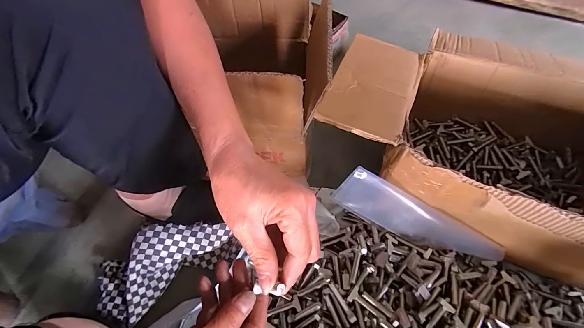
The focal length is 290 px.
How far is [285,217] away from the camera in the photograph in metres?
0.21

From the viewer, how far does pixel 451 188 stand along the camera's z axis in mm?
368

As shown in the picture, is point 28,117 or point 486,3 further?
point 486,3

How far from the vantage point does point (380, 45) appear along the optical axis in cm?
49.5

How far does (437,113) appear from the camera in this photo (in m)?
0.57

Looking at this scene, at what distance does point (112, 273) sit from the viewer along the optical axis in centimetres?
48.0

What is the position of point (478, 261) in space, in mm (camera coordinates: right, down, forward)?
(286, 150, 451)

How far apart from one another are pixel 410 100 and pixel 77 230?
61.5 cm

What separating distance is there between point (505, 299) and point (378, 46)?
1.381ft

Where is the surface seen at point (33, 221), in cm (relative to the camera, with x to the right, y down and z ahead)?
(-42.8, 9.5, 48.7)

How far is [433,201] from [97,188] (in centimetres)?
60.6

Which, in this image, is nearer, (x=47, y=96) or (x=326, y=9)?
(x=47, y=96)

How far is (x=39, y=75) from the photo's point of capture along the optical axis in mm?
174

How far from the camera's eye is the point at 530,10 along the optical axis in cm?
79.4

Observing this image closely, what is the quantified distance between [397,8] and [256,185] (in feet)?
3.03

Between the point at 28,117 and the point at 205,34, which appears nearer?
the point at 28,117

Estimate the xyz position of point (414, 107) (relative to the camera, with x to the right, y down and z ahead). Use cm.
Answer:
(24.4, -11.3, 58.6)

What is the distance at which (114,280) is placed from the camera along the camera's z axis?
47.0 cm

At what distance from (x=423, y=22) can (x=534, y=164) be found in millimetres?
572

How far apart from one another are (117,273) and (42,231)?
166mm

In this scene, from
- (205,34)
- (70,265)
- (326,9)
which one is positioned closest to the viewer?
(205,34)

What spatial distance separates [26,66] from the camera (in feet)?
0.54

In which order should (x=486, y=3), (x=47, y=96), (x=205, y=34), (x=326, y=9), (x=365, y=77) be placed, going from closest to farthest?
1. (x=47, y=96)
2. (x=205, y=34)
3. (x=326, y=9)
4. (x=365, y=77)
5. (x=486, y=3)
